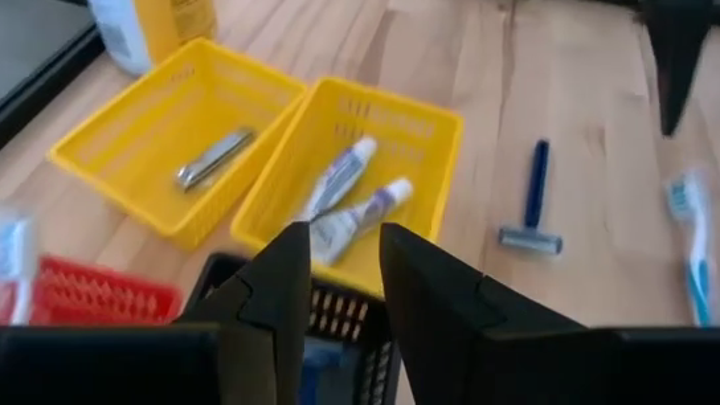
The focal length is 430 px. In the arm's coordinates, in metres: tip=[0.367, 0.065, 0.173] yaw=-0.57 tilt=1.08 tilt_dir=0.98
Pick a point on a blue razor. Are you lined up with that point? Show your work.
Blue razor: at (535, 199)
Spot straight below the gripper: below the picture
Error right in the picture ≈ 0.170 m
Error up in the picture ≈ 0.144 m
Picture right, in the arm's axes = (cos(yaw), sin(yaw)) = (cos(-0.57), sin(-0.57)) = (0.842, -0.540)
Picture up, in the arm's axes = (-sin(yaw), cos(yaw)) = (0.540, 0.842)
Move = error right × picture right + error up × picture up = 0.170 × (0.842, -0.540) + 0.144 × (0.540, 0.842) = (0.221, 0.029) m
Target = tip + move = (0.367, 0.065) + (0.221, 0.029) = (0.588, 0.094) m
Length of the move = √(0.221² + 0.029²) = 0.223 m
Lined up (within 0.02 m)? 0.223 ≥ 0.02, so no
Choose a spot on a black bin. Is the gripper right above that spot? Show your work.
Black bin: at (336, 324)
Spot straight below the gripper: below the picture
Error right in the picture ≈ 0.013 m
Error up in the picture ≈ 0.041 m
Picture right, in the arm's axes = (cos(yaw), sin(yaw)) = (cos(-0.57), sin(-0.57)) = (0.842, -0.540)
Picture up, in the arm's axes = (-sin(yaw), cos(yaw)) = (0.540, 0.842)
Move = error right × picture right + error up × picture up = 0.013 × (0.842, -0.540) + 0.041 × (0.540, 0.842) = (0.033, 0.028) m
Target = tip + move = (0.367, 0.065) + (0.033, 0.028) = (0.400, 0.093) m
Length of the move = √(0.033² + 0.028²) = 0.043 m
Lined up (within 0.02 m)? 0.043 ≥ 0.02, so no
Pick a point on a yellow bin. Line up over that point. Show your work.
Yellow bin: at (426, 139)
Spot straight below the gripper: below the picture
Error right in the picture ≈ 0.084 m
Error up in the picture ≈ 0.176 m
Picture right, in the arm's axes = (cos(yaw), sin(yaw)) = (cos(-0.57), sin(-0.57)) = (0.842, -0.540)
Picture up, in the arm's axes = (-sin(yaw), cos(yaw)) = (0.540, 0.842)
Move = error right × picture right + error up × picture up = 0.084 × (0.842, -0.540) + 0.176 × (0.540, 0.842) = (0.166, 0.103) m
Target = tip + move = (0.367, 0.065) + (0.166, 0.103) = (0.533, 0.168) m
Length of the move = √(0.166² + 0.103²) = 0.195 m
Lined up already (within 0.02 m)? 0.195 ≥ 0.02, so no
